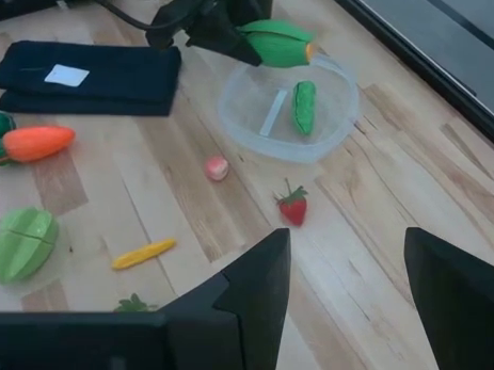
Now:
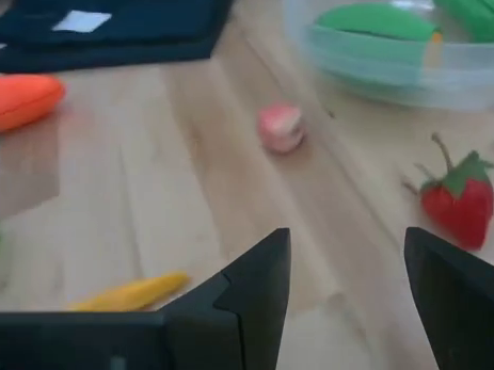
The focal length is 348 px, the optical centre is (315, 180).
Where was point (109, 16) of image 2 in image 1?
[87, 73]
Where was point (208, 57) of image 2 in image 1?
[167, 115]
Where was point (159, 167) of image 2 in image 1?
[148, 186]
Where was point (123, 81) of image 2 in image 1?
[110, 127]
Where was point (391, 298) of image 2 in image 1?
hidden
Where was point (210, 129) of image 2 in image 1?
[175, 165]
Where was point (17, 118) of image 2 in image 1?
[45, 153]
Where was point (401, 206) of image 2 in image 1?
[272, 207]
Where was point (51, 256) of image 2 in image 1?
[95, 234]
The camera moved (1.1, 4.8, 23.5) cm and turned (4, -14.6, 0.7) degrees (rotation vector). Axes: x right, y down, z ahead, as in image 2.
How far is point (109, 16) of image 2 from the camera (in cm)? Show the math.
Same point in image 1: (87, 73)
Lens distortion: small
With the camera's turn undone = (87, 73) rotated by (-4, 14.6, -0.7) degrees = (199, 112)
Shift in y = 112 - 16 = 96 px
Pixels from centre = 112 - 180 = -68 px
Depth = (focal length * move down - pixels from centre * move ahead) / shift = (348 * 4.8 - (-68) * 23.5) / 96 = (1670.4 - (-1598)) / 96 = 3268.4 / 96 = 34.0 cm
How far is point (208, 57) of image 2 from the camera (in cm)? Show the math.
Same point in image 1: (167, 115)
Lens distortion: small
With the camera's turn undone = (167, 115) rotated by (-4, 14.6, -0.7) degrees = (264, 145)
Shift in y = 145 - 57 = 88 px
Pixels from centre = 145 - 180 = -35 px
Depth = (focal length * move down - pixels from centre * move ahead) / shift = (348 * 4.8 - (-35) * 23.5) / 88 = (1670.4 - (-822.5)) / 88 = 2492.9 / 88 = 28.3 cm
